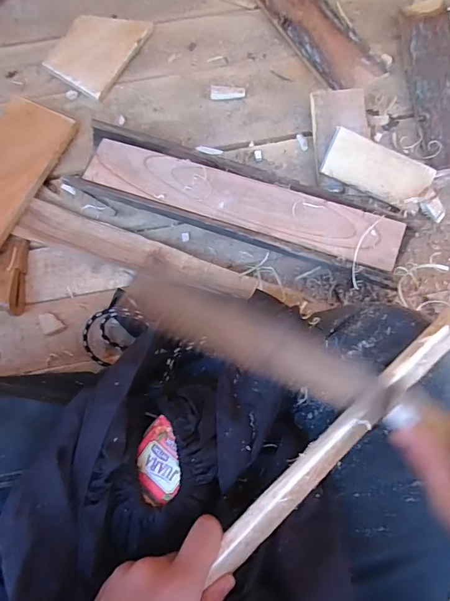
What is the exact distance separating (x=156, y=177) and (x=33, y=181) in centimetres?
16.6

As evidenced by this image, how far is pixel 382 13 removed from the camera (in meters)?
0.613

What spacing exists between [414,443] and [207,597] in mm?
168

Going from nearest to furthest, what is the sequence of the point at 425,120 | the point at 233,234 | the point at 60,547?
the point at 60,547, the point at 233,234, the point at 425,120

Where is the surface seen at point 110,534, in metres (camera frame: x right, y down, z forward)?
(-0.085, 0.172, 0.300)

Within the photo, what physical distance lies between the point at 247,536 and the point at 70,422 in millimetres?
155

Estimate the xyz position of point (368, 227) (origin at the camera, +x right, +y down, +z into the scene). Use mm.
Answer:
(166, -85, 473)

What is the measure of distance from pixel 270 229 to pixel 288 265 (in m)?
0.069

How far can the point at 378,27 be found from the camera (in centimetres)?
60.9

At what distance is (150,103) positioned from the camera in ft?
1.887

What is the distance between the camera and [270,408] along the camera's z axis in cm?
32.0

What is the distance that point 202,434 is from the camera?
0.319 meters

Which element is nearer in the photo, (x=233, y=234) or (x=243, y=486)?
(x=243, y=486)

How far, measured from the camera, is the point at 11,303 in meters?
0.495

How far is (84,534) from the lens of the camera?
0.955 ft

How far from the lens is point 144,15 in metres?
0.600

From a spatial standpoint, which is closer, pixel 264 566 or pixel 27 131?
pixel 264 566

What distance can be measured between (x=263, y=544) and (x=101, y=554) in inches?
4.65

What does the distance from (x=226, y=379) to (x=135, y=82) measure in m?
0.463

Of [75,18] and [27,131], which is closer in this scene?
[27,131]

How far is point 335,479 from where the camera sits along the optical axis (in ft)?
1.016

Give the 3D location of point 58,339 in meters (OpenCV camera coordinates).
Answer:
(-0.211, 0.049, 0.516)

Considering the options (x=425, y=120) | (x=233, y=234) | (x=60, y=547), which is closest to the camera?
(x=60, y=547)
